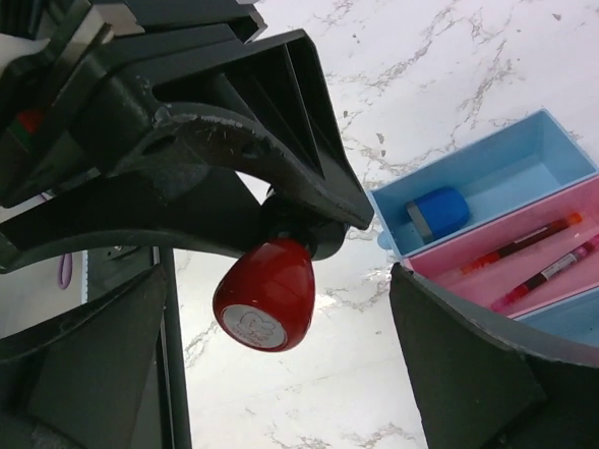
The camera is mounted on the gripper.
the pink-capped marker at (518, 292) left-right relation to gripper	right
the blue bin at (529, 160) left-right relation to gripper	right
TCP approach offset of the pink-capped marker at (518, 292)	9.8 cm
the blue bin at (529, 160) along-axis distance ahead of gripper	21.8 cm
